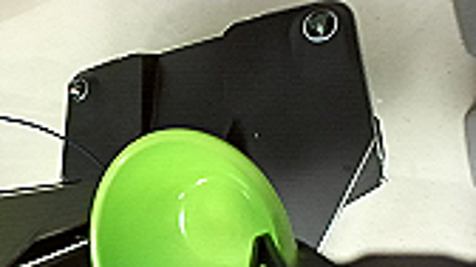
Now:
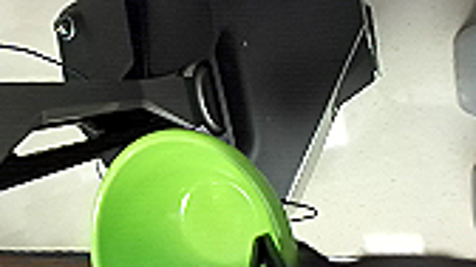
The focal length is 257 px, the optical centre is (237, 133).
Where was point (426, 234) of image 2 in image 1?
out of view
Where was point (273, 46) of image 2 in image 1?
[284, 143]
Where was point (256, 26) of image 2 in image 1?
[269, 121]
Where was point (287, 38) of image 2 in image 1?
[299, 137]
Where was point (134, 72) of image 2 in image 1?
hidden
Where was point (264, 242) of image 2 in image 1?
on the gripper
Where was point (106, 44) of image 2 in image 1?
[115, 111]
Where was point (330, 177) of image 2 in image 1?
out of view
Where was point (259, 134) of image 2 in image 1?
hidden
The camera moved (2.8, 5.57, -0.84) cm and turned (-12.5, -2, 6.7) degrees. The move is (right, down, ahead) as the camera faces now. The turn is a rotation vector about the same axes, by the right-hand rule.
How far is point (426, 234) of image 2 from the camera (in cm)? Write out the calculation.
Match in image 1: out of view, so can't triangulate
Depth by eye ≈ 65.0 cm
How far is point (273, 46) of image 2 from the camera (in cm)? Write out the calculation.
Match in image 1: (284, 143)
Lens distortion: small
Without the rotation = (284, 143) rotated by (12.5, 2, -6.7) degrees = (292, 80)
Shift in y = 80 − 46 = 34 px
Pixels from centre = 80 − 133 = -53 px
Depth = (focal length × move down − pixels from centre × move ahead) / shift = (257 × 5.57 − (-53) × (-0.84)) / 34 = (1431.49 − 44.52) / 34 = 1386.97 / 34 = 40.8 cm
